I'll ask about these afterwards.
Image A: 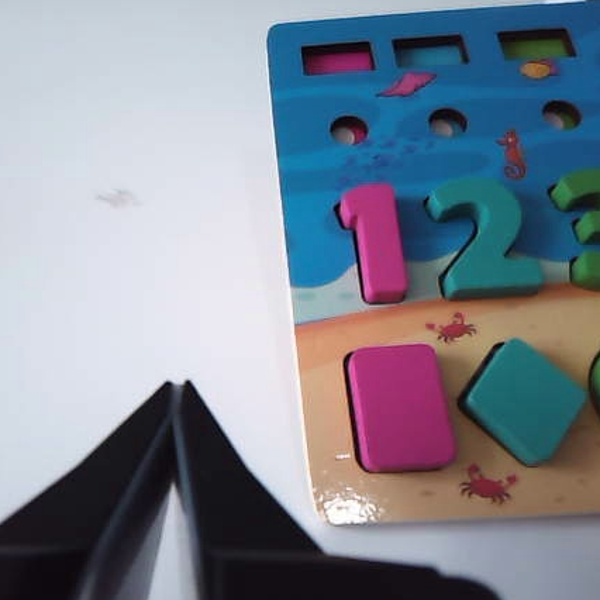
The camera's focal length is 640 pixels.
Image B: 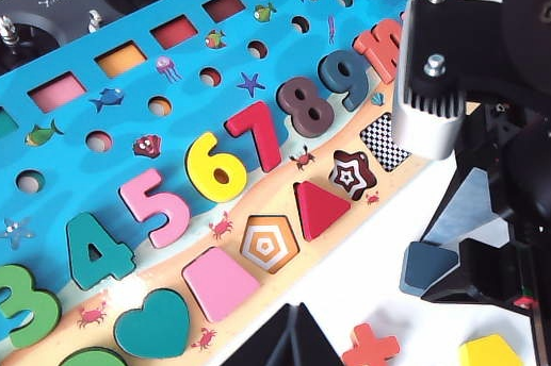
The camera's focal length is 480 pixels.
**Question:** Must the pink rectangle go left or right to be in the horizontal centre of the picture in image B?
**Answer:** Right.

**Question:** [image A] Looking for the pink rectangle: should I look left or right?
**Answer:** Right.

